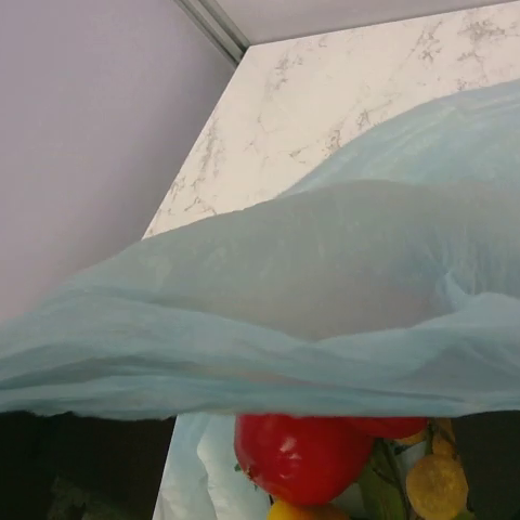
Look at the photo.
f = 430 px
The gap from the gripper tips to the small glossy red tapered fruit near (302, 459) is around 4.2 inches.
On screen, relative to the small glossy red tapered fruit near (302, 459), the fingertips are higher.
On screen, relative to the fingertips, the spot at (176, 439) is lower.
